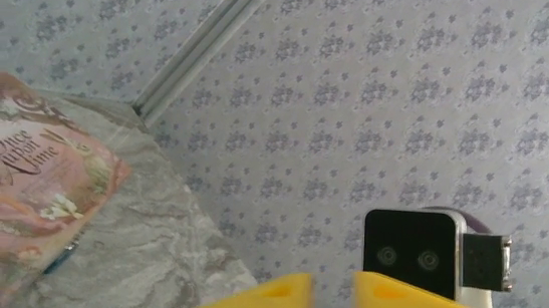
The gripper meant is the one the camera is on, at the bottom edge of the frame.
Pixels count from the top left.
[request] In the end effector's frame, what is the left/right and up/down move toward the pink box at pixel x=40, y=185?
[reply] Left 10.8 in and down 4.8 in.
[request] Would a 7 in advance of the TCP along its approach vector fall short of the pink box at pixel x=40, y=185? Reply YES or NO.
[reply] YES.
